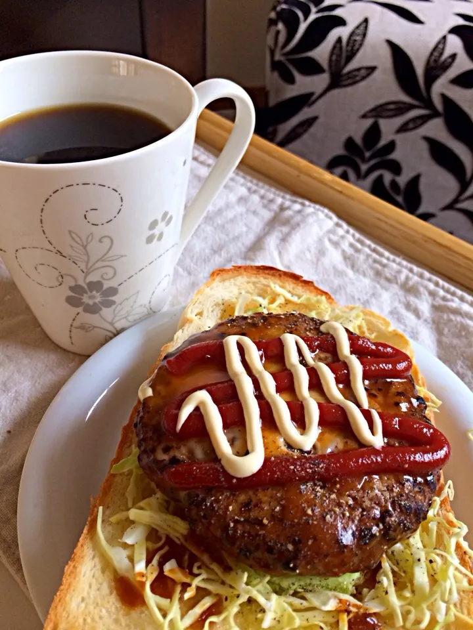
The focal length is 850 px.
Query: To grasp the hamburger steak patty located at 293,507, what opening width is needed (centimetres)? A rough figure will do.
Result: Best guess: 9 cm.
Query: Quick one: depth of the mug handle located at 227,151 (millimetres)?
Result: The depth is 339 mm.
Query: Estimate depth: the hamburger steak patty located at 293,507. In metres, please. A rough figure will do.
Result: Maybe 0.26 m.
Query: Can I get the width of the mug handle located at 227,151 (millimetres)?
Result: Around 24 mm across.
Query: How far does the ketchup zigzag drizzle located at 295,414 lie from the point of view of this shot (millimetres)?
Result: About 273 mm.
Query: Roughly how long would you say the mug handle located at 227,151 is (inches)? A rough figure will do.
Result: It's about 3 in long.
